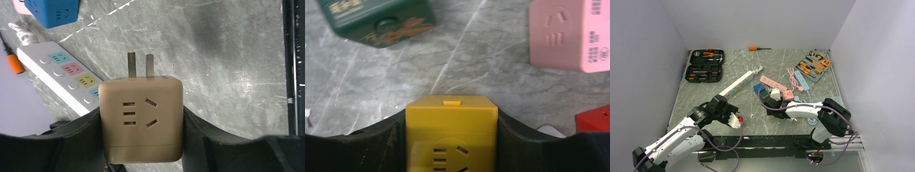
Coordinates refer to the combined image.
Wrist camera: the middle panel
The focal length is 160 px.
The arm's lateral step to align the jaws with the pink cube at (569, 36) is 0.076 m right.
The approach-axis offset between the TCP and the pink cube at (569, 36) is 0.007 m.
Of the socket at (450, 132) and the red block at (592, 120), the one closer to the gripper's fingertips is the socket.
